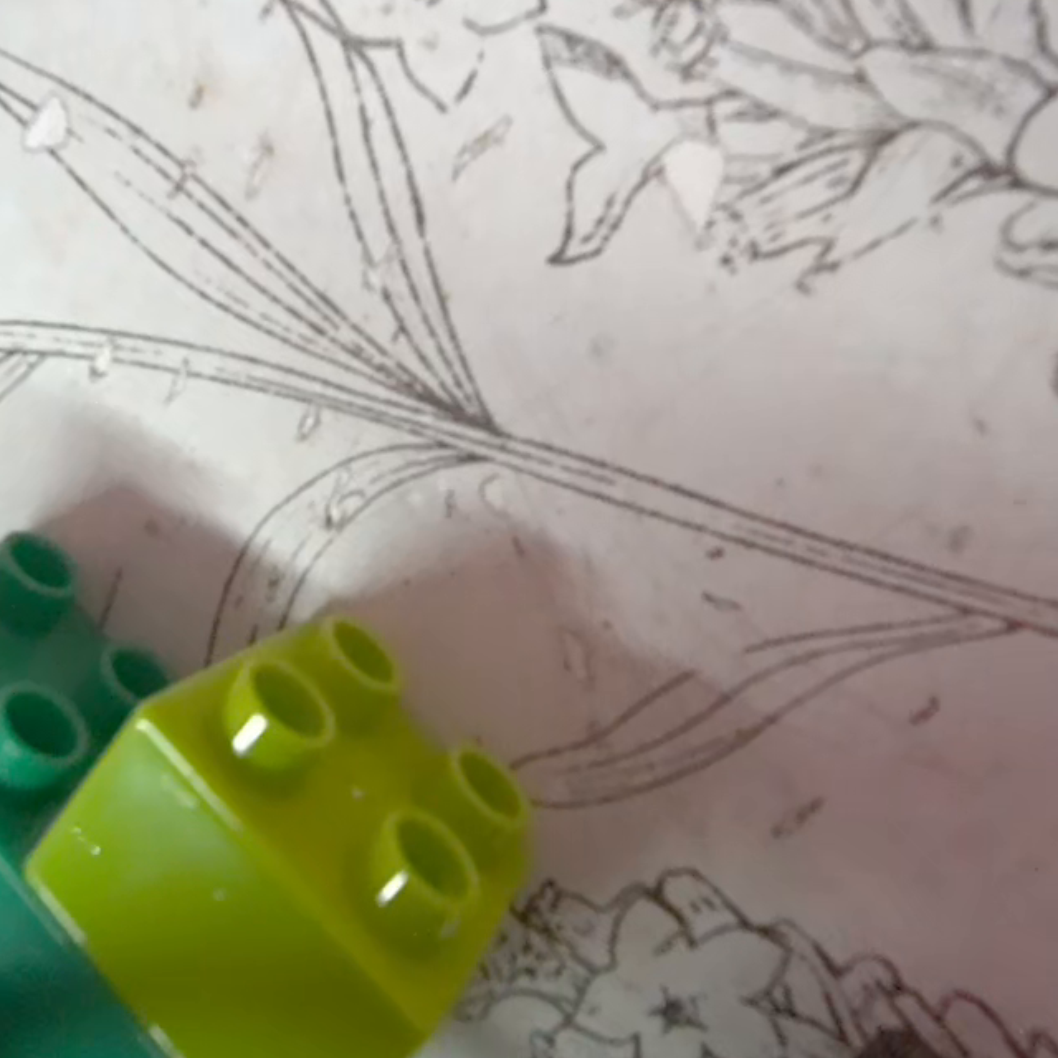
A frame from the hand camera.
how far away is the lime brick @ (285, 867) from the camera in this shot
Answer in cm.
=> Depth: 8.4 cm.
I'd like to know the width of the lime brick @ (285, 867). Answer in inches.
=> Around 1.2 in, I'd say.
